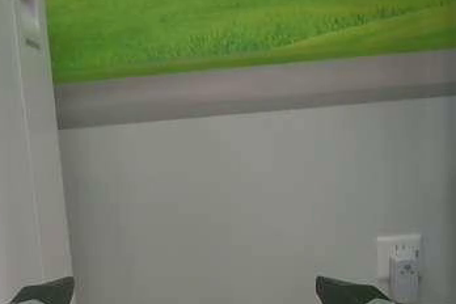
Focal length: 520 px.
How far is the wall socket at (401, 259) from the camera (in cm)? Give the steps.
True size ≈ 7.7 cm
Edge pixels: (378, 259), (421, 259)
Size in the image = 421 − 378 = 43 px
Depth = focal length × true size / size in the image = 520 × 7.7 / 43 = 93.1 cm
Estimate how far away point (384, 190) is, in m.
0.971
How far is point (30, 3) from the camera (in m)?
0.634
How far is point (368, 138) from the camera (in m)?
0.959
